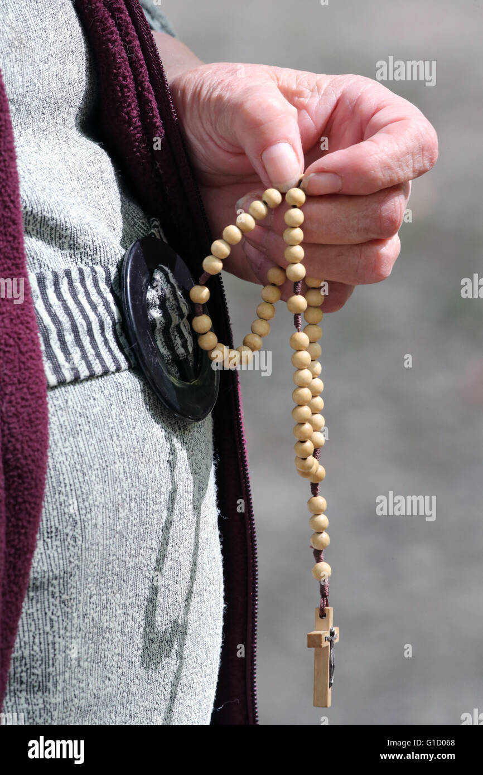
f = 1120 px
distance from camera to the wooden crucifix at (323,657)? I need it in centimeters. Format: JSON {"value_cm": 45.5}
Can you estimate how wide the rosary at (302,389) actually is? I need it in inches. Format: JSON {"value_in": 1.7}
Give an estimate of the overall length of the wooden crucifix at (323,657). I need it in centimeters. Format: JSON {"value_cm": 4.1}
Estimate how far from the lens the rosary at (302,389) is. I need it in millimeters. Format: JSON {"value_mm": 445}
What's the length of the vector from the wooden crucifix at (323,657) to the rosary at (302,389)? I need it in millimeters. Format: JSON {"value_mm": 109}
